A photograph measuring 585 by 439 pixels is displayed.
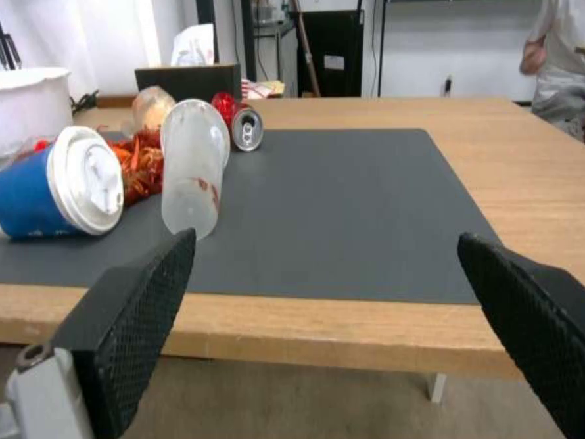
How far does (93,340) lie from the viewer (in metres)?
0.06

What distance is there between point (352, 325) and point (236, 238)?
14.6 cm

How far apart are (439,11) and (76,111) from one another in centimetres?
262.3

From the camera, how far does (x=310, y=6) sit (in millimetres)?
2567

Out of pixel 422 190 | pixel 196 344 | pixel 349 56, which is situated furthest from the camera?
pixel 349 56

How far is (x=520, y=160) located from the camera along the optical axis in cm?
42.3

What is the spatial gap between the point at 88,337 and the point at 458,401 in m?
1.18

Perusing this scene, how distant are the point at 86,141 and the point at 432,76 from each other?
2860 mm

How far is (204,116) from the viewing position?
38.3cm

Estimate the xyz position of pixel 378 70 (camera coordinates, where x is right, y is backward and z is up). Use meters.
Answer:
(0.722, -2.676, 0.934)

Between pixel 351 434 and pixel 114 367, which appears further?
pixel 351 434

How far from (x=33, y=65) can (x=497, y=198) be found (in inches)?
42.85

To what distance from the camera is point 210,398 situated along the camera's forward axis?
105.6 cm

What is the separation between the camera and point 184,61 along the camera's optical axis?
0.75 metres

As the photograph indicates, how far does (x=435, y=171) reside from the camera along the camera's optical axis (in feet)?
1.37

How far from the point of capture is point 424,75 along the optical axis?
8.815 ft

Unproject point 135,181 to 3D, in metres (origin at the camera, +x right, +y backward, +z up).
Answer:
(-0.191, -0.392, 0.034)

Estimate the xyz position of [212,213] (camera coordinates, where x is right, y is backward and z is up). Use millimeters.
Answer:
(-80, -323, 4)

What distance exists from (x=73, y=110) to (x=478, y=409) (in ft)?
4.30

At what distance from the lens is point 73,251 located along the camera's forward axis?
32.9 centimetres

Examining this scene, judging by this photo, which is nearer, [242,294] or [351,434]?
[242,294]

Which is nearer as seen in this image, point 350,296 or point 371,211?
point 350,296

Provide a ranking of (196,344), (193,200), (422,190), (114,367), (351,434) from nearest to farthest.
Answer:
(114,367)
(196,344)
(193,200)
(422,190)
(351,434)
